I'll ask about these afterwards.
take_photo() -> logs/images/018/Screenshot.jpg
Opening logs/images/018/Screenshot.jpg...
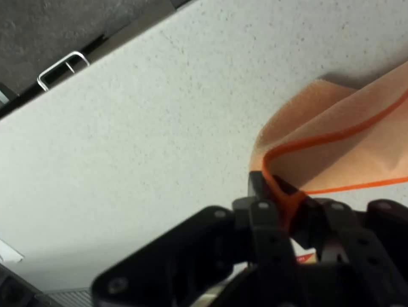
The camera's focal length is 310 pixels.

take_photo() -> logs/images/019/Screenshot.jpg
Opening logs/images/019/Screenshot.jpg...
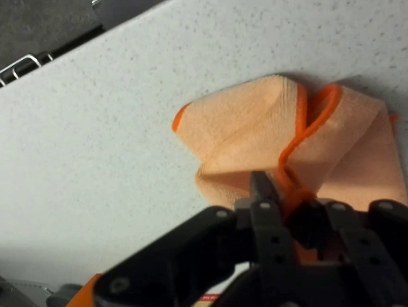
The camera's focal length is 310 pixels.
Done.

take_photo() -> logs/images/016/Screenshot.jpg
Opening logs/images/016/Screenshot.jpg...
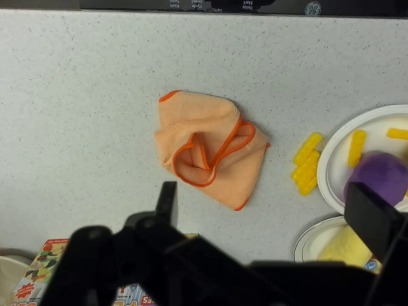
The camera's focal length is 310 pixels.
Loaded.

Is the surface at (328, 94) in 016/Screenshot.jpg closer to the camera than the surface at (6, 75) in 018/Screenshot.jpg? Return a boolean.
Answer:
true
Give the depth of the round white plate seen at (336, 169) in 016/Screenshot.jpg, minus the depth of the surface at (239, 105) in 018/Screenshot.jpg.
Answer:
12.6 cm
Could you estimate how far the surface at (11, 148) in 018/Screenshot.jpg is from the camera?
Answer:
45.6 cm
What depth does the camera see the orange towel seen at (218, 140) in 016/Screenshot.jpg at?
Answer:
41.4 cm
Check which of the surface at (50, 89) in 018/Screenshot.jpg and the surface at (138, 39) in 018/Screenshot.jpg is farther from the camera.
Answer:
the surface at (50, 89) in 018/Screenshot.jpg
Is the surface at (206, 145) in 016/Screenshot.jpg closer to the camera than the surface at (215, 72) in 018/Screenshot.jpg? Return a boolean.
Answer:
false
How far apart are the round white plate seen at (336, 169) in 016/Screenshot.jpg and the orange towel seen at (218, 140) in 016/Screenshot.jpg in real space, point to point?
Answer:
17.7 cm
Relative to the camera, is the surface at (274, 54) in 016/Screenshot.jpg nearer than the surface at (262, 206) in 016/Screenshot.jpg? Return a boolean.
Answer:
true
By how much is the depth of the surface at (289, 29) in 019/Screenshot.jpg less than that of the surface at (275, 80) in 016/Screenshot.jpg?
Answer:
20.4 cm
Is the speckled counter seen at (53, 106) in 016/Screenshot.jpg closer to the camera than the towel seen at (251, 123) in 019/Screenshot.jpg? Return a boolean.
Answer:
false
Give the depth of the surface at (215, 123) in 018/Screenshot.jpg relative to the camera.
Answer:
34.4 cm
